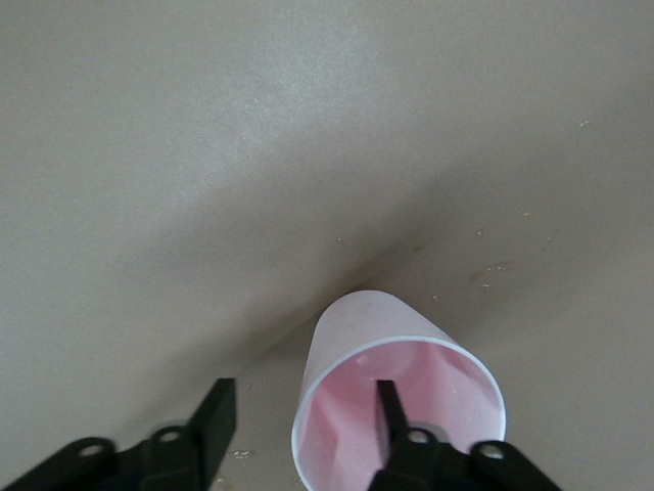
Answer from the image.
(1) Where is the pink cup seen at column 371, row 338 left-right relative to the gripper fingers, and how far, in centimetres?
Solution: 2.4 right
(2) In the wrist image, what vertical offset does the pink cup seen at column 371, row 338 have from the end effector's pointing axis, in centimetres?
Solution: 3.5 up
